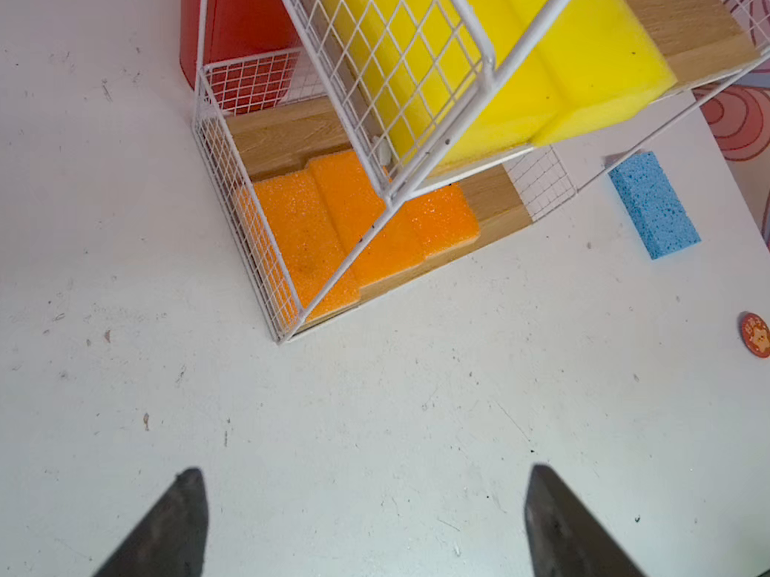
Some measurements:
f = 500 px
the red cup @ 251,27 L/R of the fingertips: left
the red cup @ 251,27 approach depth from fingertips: 34 centimeters
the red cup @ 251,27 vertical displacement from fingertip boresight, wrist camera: up 4 centimeters
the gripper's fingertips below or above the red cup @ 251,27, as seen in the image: below
